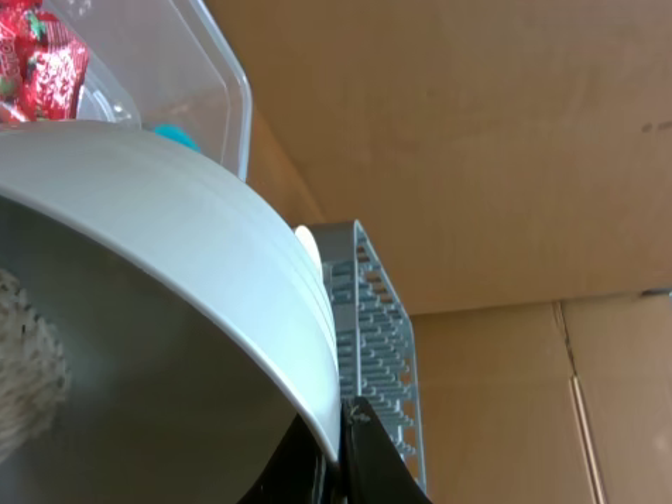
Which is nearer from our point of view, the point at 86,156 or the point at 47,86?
the point at 86,156

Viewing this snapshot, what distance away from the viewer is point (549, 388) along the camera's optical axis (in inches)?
43.65

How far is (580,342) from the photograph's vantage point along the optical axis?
1.14 metres

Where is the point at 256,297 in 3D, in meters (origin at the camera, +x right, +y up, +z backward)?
(-0.013, -0.007, -0.074)

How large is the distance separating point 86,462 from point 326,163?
2.092ft

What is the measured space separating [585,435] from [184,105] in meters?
1.11

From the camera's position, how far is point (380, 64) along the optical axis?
0.57m

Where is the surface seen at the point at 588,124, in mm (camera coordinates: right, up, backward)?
(367, 185, -662)

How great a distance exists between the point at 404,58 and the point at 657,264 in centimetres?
82.3

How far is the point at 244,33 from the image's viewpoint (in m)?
0.54

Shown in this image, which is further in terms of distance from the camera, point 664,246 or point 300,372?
point 664,246

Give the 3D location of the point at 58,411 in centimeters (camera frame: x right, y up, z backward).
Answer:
(-8.2, -4.7, -13.5)

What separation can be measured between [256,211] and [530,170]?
745mm

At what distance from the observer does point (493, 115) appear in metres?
0.65

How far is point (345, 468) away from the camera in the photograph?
0.239 ft

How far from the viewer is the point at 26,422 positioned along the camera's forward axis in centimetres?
12.7

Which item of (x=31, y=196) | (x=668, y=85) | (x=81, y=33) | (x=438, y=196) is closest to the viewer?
(x=31, y=196)

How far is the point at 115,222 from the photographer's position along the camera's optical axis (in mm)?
62

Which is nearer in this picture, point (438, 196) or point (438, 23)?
point (438, 23)

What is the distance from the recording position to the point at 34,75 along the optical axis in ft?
0.80

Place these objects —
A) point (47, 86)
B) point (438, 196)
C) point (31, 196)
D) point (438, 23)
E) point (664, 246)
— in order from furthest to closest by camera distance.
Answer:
point (664, 246), point (438, 196), point (438, 23), point (47, 86), point (31, 196)

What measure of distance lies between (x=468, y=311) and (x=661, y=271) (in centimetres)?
45.7

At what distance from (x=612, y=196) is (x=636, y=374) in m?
0.52
